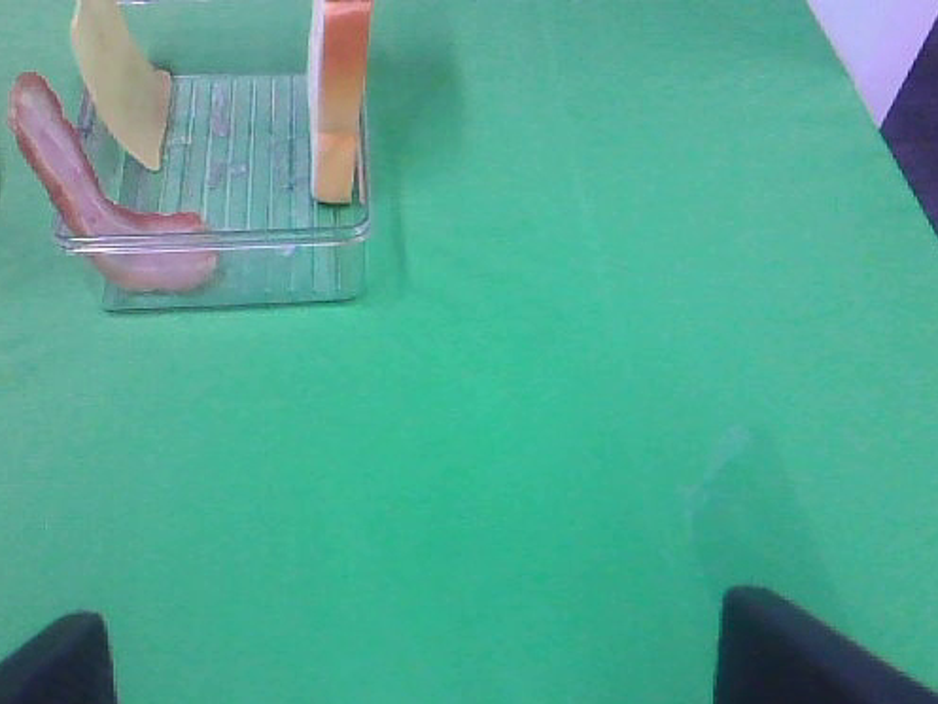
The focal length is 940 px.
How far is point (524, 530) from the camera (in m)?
0.374
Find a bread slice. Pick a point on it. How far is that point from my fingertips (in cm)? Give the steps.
Where the fingertips would meet: at (402, 665), depth ≈ 12.0 cm
Bread slice: at (331, 103), depth ≈ 42.1 cm
Forward = object depth - fingertip depth = 42.1 - 12.0 = 30.1 cm
Right of the fingertips ≈ -3.1 cm
Down from the fingertips ≈ -17.1 cm
Straight-line distance = sqrt(forward^2 + right^2 + down^2) = sqrt(30.1^2 + (-3.1)^2 + (-17.1)^2) = 34.8 cm
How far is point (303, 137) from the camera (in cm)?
50.4
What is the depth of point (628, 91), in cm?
52.8
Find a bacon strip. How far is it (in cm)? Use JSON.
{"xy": [50, 142], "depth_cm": 39.1}
